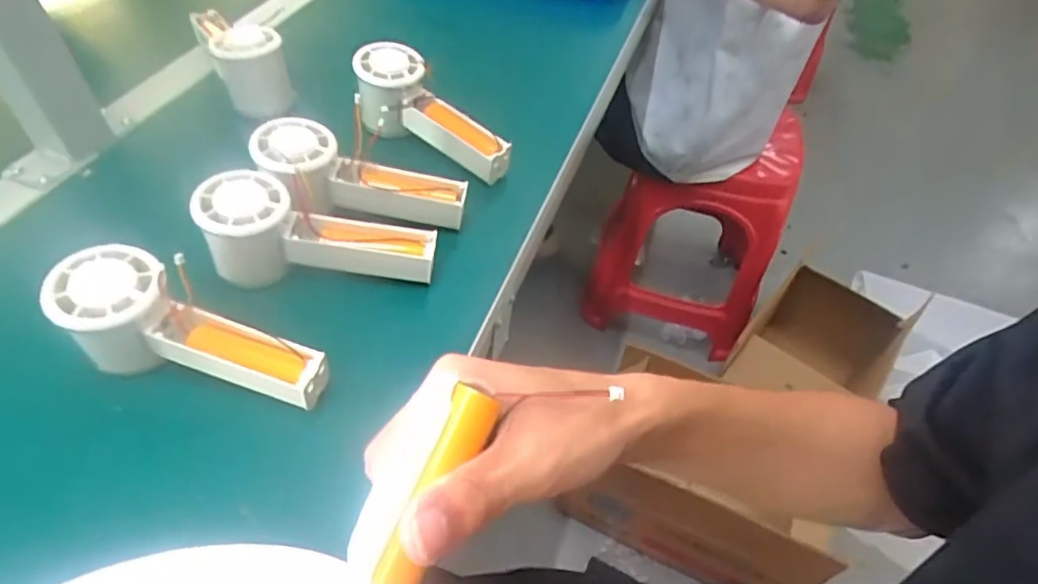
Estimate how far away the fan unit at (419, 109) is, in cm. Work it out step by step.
Endpoints: (358, 49), (494, 184)
Real span ~ 16.3 cm
Span in pixels = sqrt((494 - 358)**2 + (184 - 49)**2) = 192 px
Focal length ~ 590 px
Depth = focal length * real span / span in pixels = 590 * 16.3 / 192 = 50.1 cm
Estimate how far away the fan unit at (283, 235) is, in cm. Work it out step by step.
Endpoints: (200, 231), (436, 231)
Real span ~ 16.1 cm
Span in pixels = 436 - 200 = 236 px
Depth = focal length * real span / span in pixels = 590 * 16.1 / 236 = 40.2 cm
